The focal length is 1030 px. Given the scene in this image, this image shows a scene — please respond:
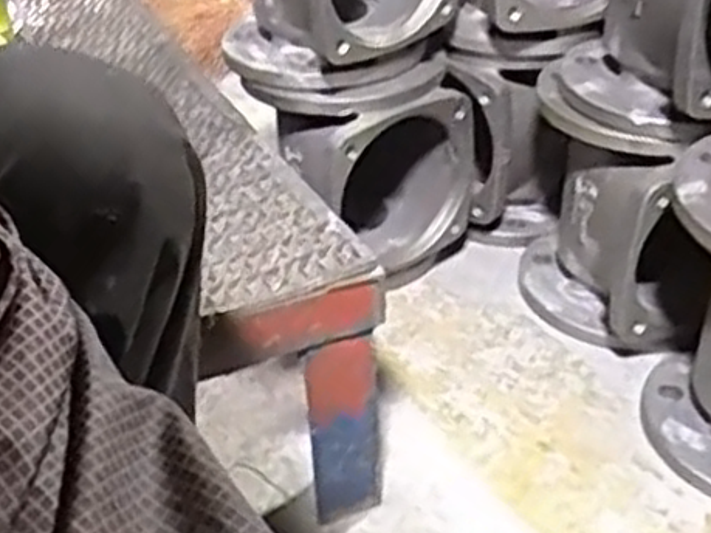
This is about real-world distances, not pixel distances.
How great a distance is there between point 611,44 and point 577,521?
35.4 cm

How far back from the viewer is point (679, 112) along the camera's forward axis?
734 mm

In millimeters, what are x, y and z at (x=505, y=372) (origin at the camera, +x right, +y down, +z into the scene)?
(121, 86, 865)

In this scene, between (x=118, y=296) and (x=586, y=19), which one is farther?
(x=586, y=19)

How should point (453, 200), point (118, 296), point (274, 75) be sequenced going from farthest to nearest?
point (453, 200)
point (274, 75)
point (118, 296)

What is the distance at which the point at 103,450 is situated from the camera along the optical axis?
23.9cm

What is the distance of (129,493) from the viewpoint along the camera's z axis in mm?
236

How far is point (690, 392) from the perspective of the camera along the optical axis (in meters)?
0.805

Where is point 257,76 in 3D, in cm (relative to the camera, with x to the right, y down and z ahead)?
(-8.2, -16.0, 86.2)

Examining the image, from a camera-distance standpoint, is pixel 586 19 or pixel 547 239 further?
pixel 547 239

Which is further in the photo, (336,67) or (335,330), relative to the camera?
(336,67)

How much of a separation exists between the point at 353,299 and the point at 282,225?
8.5 cm

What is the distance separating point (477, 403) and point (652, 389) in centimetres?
13.2

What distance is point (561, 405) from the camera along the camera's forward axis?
2.722 feet

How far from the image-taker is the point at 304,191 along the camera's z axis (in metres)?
0.703

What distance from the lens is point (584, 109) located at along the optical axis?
791mm

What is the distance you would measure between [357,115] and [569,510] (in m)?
0.336

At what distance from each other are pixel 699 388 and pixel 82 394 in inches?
24.24

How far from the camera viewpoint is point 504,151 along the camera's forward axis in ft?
3.073

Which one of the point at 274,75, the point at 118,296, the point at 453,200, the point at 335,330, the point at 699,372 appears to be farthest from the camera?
the point at 453,200

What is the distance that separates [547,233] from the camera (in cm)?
100.2

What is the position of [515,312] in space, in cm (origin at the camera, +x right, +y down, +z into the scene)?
(13.8, 4.0, 92.9)

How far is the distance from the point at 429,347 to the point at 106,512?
26.90 inches
